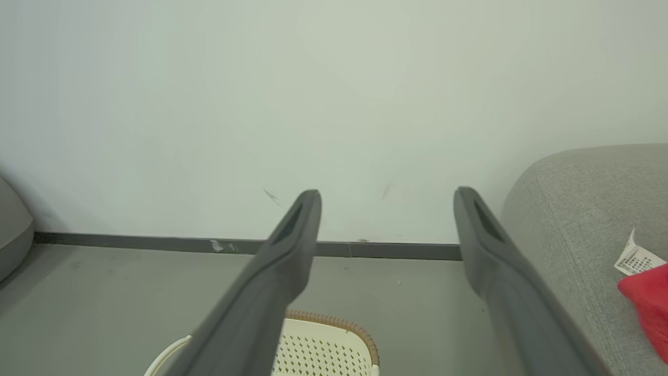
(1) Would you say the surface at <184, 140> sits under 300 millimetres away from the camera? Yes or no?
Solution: no
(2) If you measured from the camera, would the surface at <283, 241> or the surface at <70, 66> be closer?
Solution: the surface at <283, 241>
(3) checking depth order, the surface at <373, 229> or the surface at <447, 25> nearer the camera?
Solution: the surface at <447, 25>
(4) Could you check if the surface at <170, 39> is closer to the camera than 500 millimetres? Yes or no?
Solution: no
